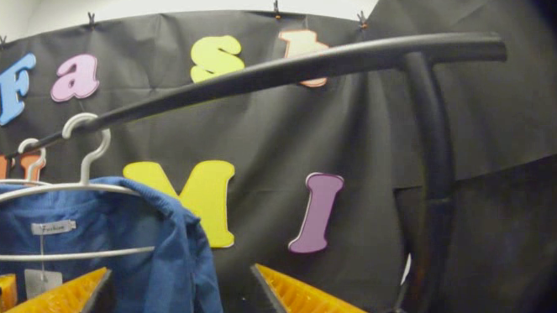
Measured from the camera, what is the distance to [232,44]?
0.914 m

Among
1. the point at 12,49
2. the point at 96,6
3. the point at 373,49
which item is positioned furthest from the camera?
the point at 96,6

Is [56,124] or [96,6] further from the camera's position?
[96,6]

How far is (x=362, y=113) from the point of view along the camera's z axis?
3.079 feet

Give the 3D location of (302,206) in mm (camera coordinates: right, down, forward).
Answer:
(77, 168, 802)

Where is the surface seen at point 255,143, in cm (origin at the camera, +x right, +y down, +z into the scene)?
(-6.9, -4.6, 82.3)

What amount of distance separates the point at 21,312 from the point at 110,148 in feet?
2.690

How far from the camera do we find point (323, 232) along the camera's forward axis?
0.801 m

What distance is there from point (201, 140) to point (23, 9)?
2387 millimetres

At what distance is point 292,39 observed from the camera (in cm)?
96.3

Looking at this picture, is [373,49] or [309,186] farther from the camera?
[309,186]

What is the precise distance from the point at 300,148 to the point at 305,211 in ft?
0.727

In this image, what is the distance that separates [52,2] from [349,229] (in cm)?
284.0

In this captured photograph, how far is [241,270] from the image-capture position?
745 mm

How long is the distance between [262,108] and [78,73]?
0.710 m

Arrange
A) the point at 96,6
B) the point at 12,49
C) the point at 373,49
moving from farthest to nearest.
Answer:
1. the point at 96,6
2. the point at 12,49
3. the point at 373,49

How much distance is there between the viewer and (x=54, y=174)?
2.200ft

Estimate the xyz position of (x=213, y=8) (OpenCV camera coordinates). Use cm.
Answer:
(-21.9, -74.7, 100.4)

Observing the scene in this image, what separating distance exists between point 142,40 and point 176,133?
1.568 feet

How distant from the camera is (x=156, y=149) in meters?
0.773

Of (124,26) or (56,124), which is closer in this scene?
(56,124)

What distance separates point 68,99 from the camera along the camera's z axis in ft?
2.367

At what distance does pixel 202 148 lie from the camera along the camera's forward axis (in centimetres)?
80.6
